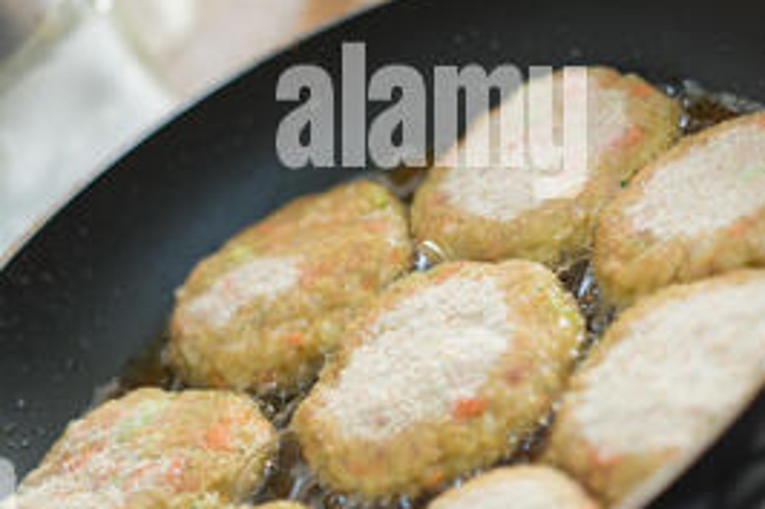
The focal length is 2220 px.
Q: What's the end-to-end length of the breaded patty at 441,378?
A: ~8.0 cm.
